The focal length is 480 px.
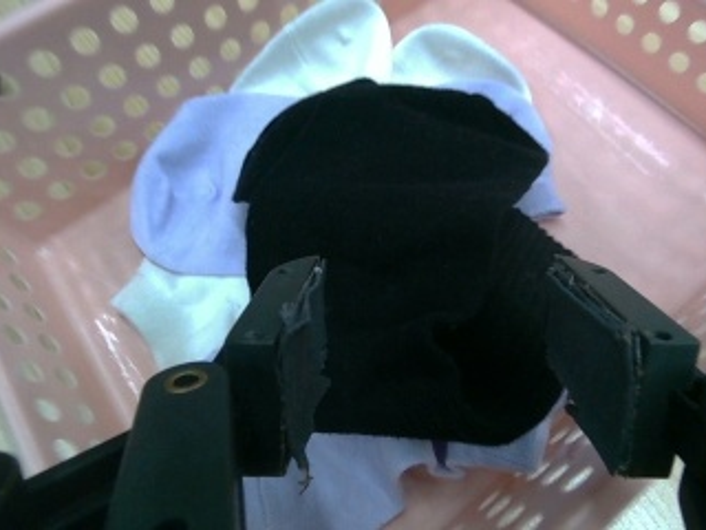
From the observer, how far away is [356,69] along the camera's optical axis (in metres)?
0.221

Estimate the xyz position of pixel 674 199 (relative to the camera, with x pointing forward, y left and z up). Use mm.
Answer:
(191, -136, 28)

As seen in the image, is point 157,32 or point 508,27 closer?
point 157,32

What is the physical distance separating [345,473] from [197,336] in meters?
0.076

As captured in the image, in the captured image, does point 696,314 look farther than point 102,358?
No

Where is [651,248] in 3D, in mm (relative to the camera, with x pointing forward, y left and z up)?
(185, -122, 7)

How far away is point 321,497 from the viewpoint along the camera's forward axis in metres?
0.166

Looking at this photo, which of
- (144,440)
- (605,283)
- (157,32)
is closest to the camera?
(144,440)

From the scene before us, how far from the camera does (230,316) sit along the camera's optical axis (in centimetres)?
19.2

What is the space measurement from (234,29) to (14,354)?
143 millimetres

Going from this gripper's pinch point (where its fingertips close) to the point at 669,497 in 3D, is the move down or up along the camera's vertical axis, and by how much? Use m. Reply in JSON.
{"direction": "down", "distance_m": 0.073}

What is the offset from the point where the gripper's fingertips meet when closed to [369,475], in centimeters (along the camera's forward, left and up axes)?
(5.3, 1.3, -6.6)

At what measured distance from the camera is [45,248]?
0.220m

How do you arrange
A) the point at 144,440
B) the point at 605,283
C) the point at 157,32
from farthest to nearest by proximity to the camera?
the point at 157,32 > the point at 605,283 > the point at 144,440

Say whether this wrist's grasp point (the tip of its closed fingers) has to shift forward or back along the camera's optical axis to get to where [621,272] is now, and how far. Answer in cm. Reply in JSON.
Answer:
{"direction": "forward", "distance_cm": 7.2}

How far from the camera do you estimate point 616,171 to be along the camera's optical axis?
7.86 inches

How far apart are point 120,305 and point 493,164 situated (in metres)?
0.152

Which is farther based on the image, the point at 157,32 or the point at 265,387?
the point at 157,32

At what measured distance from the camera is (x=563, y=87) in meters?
0.220

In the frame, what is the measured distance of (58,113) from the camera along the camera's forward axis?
185 millimetres

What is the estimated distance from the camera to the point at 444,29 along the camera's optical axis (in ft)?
0.682

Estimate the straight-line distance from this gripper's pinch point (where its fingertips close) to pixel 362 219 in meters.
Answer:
0.047

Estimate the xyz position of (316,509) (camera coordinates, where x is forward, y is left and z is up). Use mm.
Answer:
(165, 12, -83)

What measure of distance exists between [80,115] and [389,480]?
0.174 meters

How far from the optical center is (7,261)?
0.197m

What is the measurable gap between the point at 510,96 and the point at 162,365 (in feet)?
0.598

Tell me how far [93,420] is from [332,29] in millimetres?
185
